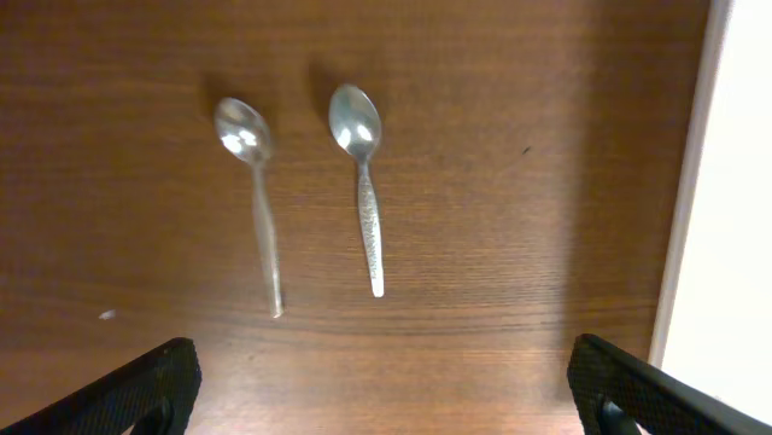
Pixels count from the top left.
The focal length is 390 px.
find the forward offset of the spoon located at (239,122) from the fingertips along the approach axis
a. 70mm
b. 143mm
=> b
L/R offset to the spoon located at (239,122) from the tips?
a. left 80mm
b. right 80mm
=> a
